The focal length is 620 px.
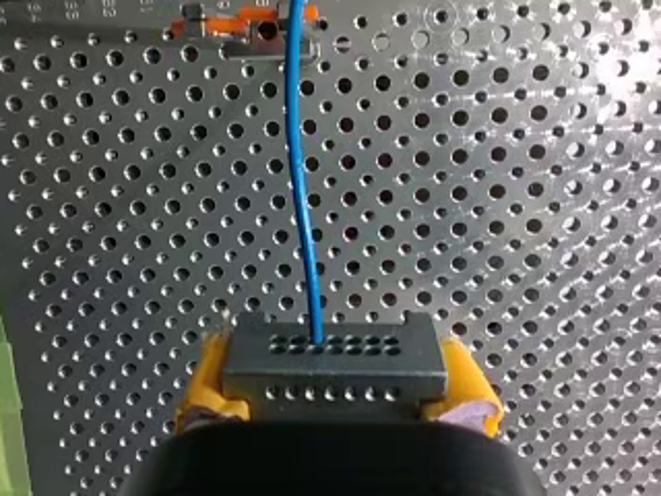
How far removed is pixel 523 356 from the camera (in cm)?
36.9

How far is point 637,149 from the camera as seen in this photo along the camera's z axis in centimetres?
33.0

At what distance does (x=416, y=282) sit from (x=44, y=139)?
0.727 feet

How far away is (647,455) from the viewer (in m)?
0.377

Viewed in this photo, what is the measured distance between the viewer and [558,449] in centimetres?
38.5

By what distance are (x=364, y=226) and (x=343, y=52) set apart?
9.3 cm

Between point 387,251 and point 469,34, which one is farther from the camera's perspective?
point 387,251

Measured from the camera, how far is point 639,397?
36.7 cm

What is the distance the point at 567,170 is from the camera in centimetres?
33.5

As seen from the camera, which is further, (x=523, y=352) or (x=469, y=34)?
(x=523, y=352)

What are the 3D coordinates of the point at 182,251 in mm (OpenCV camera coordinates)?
(-85, 2, 358)

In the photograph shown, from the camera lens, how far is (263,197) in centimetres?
34.7

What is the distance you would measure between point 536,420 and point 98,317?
10.67 inches

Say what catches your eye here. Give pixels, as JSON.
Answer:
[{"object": "connector", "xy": [335, 358]}]

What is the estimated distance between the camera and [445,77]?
1.068ft

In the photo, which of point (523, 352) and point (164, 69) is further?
point (523, 352)

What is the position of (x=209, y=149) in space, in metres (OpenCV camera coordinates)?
(-0.066, -0.054, 0.342)

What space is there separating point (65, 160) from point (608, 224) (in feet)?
0.993
